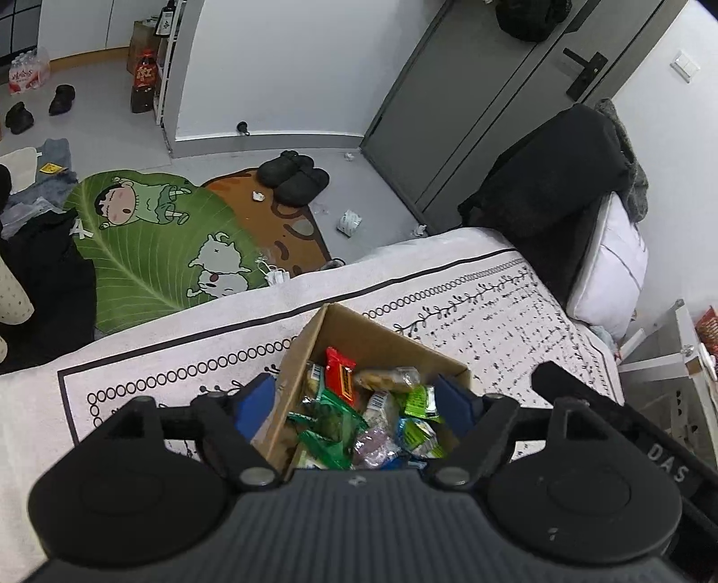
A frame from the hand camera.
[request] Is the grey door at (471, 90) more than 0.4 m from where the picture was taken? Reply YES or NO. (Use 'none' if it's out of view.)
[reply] YES
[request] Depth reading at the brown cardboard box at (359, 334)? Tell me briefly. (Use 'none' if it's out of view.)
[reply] About 0.292 m.
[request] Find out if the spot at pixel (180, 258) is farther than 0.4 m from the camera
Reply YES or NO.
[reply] YES
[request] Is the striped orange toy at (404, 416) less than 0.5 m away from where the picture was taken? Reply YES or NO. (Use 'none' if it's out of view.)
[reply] none
